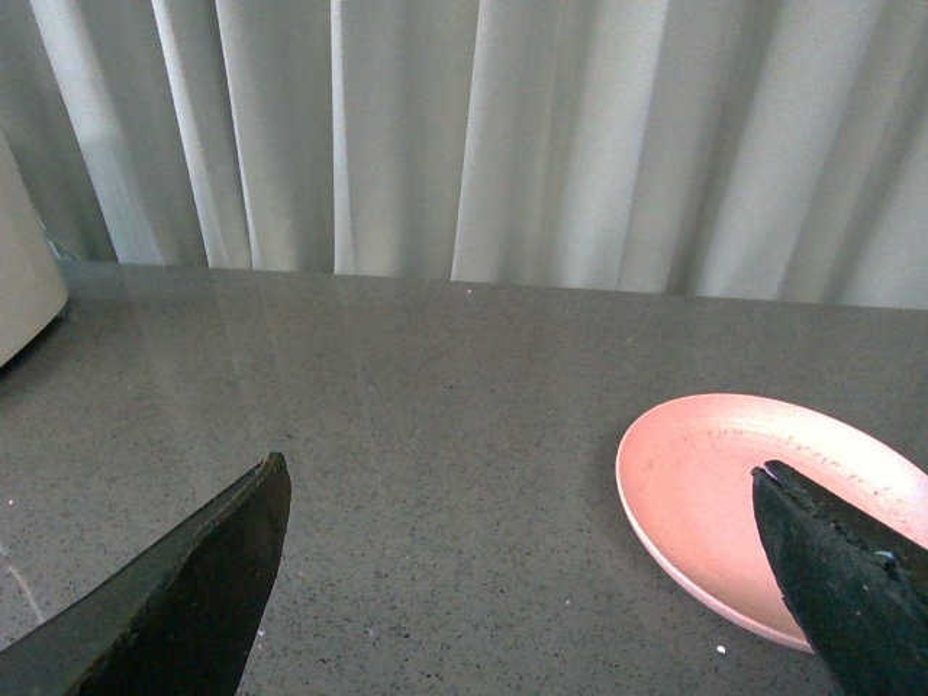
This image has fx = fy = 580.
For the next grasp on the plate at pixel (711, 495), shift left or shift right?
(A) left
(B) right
(B) right
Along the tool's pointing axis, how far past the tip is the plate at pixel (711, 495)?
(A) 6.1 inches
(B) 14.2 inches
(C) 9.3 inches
(C) 9.3 inches
